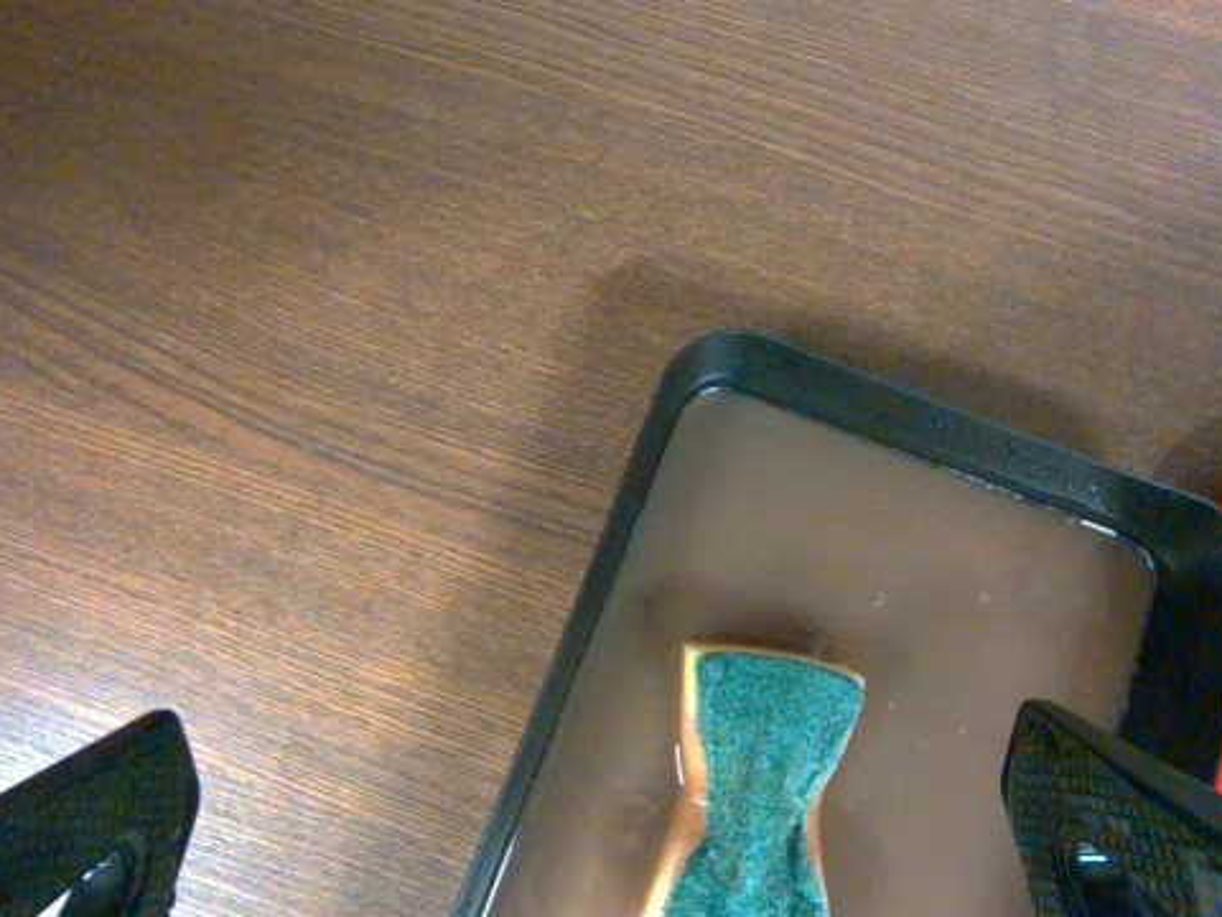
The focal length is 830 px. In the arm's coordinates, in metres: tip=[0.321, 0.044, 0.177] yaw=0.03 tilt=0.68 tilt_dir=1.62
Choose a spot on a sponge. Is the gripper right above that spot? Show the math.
Sponge: pixel (770, 701)
Spot straight below the gripper: (611, 684)
Offset right in the image ≈ 0.048 m
Offset up in the image ≈ -0.003 m
Image right, in the arm's axes = (cos(yaw), sin(yaw)) = (cos(0.03), sin(0.03)) = (1.000, 0.030)
Image up, in the arm's axes = (-sin(yaw), cos(yaw)) = (-0.030, 1.000)
Move = offset right × image right + offset up × image up = 0.048 × (1.000, 0.030) + (-0.003) × (-0.030, 1.000) = (0.048, -0.002) m
New position = tip + move = (0.321, 0.044) + (0.048, -0.002) = (0.369, 0.042) m
Distance to move = √(0.048² + (-0.002)²) = 0.048 m
Lined up (within 0.02 m)? 0.048 ≥ 0.02, so no
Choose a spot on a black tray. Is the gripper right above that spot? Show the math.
Black tray: pixel (737, 360)
Spot straight below the gripper: (611, 684)
Offset right in the image ≈ 0.041 m
Offset up in the image ≈ 0.104 m
Image right, in the arm's axes = (cos(yaw), sin(yaw)) = (cos(0.03), sin(0.03)) = (1.000, 0.030)
Image up, in the arm's axes = (-sin(yaw), cos(yaw)) = (-0.030, 1.000)
Move = offset right × image right + offset up × image up = 0.041 × (1.000, 0.030) + 0.104 × (-0.030, 1.000) = (0.038, 0.105) m
New position = tip + move = (0.321, 0.044) + (0.038, 0.105) = (0.359, 0.149) m
Distance to move = √(0.038² + 0.105²) = 0.112 m
Lined up (within 0.02 m)? 0.112 ≥ 0.02, so no
